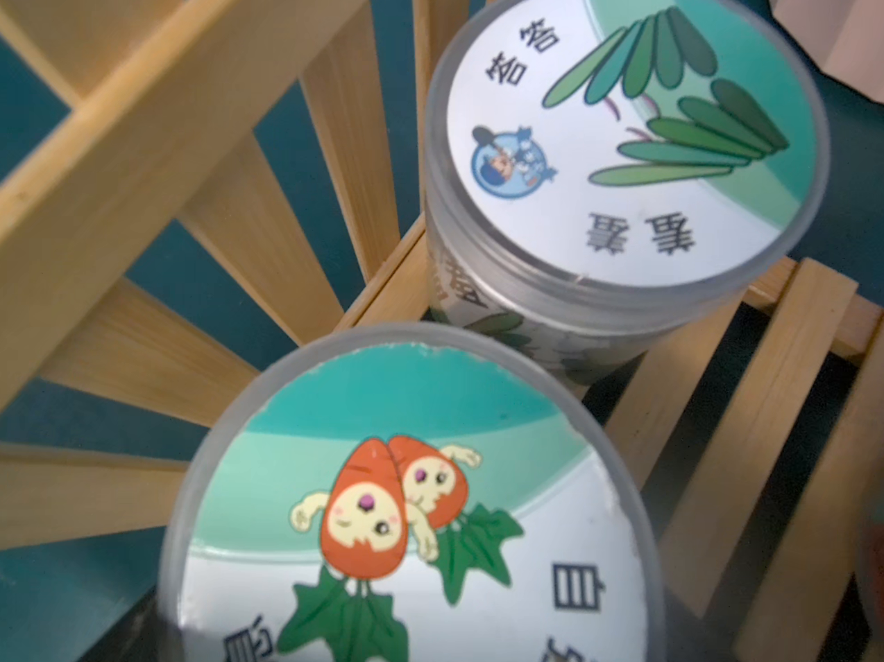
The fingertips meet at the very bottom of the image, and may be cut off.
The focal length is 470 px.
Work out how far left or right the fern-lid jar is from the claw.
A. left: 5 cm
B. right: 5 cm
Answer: B. right: 5 cm
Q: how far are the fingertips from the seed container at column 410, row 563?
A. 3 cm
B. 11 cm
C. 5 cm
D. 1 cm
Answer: A. 3 cm
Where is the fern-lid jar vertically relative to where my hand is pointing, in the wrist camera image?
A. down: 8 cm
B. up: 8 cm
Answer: B. up: 8 cm
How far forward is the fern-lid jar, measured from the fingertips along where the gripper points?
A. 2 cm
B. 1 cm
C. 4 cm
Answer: C. 4 cm
